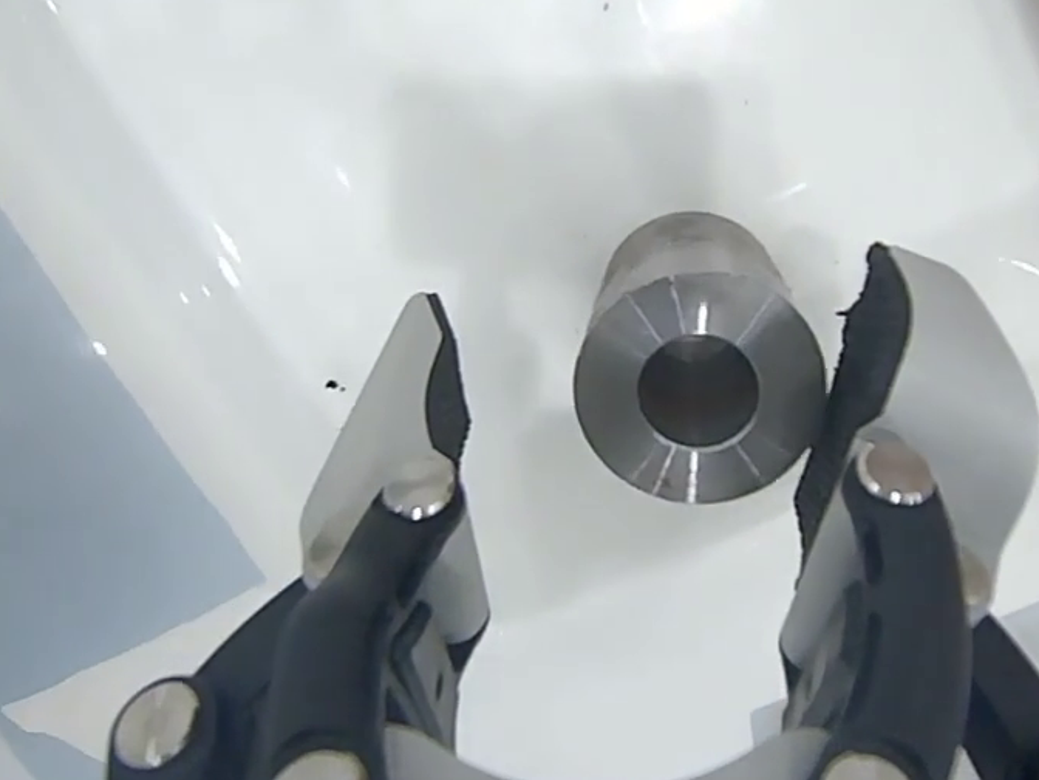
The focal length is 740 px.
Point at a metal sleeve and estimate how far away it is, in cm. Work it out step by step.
Location: (698, 383)
Edge pixels: (580, 426), (792, 305)
Size in pixels = √((792 - 580)² + (426 - 305)²) = 244 px
Physical size ≈ 3.5 cm
Distance = focal length · physical size / size in pixels = 740 · 3.5 / 244 = 10.6 cm
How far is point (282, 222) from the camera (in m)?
0.158
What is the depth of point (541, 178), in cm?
15.2
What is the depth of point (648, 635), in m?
0.181
